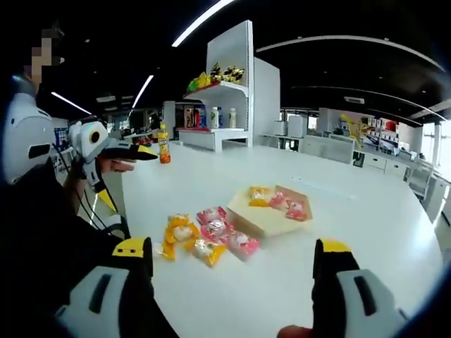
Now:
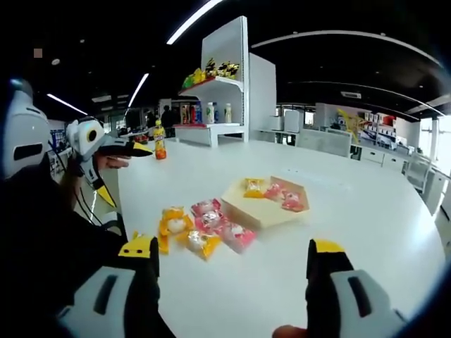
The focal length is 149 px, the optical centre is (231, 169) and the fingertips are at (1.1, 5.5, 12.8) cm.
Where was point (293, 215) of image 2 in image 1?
[297, 225]
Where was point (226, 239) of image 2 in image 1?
[231, 248]
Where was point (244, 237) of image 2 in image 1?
[249, 246]
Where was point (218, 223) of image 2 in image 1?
[224, 232]
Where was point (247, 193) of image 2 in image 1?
[252, 202]
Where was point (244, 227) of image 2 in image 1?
[249, 236]
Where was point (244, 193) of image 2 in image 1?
[249, 202]
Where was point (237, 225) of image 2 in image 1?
[243, 234]
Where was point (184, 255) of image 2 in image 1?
[190, 262]
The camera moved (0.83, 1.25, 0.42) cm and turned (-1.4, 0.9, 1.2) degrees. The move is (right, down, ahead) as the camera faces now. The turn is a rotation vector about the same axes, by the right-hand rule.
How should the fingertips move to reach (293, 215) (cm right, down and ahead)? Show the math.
Match in image 1: (297, 225)
Lens distortion: too large to triangulate
Estimated depth: about 26.4 cm
Right of the camera: about 12.1 cm
Down from the camera: about 9.1 cm
Offset = (right, down, depth) - fingertips = (12.1, 9.1, 26.4) - (1.1, 5.5, 12.8) = (11.0, 3.6, 13.6) cm
Between the fingers? no
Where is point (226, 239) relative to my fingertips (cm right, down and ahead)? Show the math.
Match in image 1: (231, 248)
Lens distortion: small
Corrected for the turn = (231, 248) rotated by (1.4, -0.9, -1.2) degrees = (230, 243)
Parallax in x = 230 - 226 = 4 px, too small to triangulate
Estimated depth: about 23.8 cm
Right of the camera: about -0.9 cm
Down from the camera: about 12.2 cm
Offset = (right, down, depth) - fingertips = (-0.9, 12.2, 23.8) - (1.1, 5.5, 12.8) = (-2.0, 6.7, 11.0) cm
Between the fingers? no
